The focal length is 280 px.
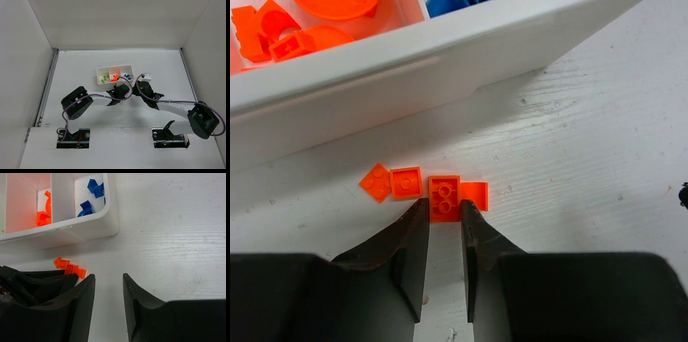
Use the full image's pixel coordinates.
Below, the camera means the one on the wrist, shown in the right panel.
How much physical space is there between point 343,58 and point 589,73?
0.150 m

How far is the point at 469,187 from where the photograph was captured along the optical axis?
15.5 cm

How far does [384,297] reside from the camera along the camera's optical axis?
0.063m

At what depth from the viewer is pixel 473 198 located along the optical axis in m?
0.155

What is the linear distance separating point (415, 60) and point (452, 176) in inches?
3.45

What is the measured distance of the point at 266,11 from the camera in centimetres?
12.7

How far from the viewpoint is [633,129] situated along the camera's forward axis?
0.167m

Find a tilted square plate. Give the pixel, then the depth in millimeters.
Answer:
(376, 181), 152 millimeters

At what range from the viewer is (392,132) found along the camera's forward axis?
15.4 cm

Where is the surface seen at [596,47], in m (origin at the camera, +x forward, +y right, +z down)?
(0.165, 0.080, -0.076)

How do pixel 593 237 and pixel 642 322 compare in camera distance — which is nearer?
pixel 642 322

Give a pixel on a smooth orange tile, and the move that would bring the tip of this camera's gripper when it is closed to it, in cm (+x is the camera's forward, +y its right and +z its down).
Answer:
(476, 194), offset (0.6, 1.4, -0.5)

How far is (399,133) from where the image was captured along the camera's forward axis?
154 mm

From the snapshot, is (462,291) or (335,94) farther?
(462,291)

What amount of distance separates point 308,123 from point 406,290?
0.223ft

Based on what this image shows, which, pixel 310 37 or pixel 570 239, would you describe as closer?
pixel 310 37

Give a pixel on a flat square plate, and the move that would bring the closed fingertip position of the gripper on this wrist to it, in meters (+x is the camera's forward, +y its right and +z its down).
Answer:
(406, 182), offset (0.001, -0.023, -0.012)

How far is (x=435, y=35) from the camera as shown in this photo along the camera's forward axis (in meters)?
0.062

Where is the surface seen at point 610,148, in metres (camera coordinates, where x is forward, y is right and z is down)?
(0.166, 0.090, -0.016)

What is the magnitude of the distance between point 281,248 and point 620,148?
0.201 meters
